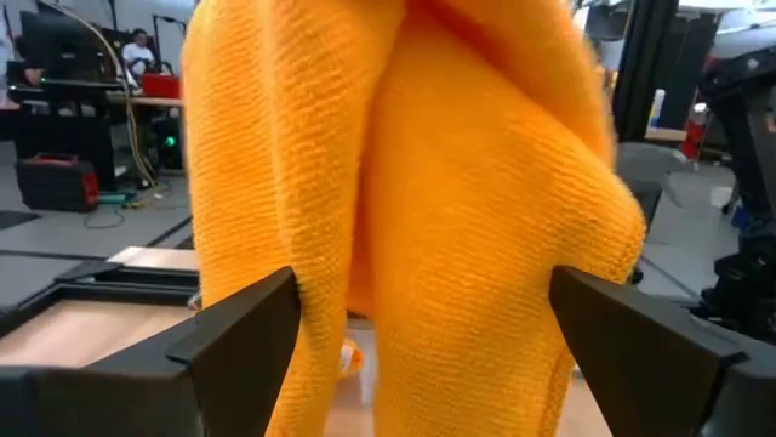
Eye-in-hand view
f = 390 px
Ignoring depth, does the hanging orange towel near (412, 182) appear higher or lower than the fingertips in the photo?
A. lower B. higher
B
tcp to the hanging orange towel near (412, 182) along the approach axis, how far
0.9 centimeters
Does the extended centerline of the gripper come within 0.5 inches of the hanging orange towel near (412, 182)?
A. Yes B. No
B
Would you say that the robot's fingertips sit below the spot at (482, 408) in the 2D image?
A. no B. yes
A
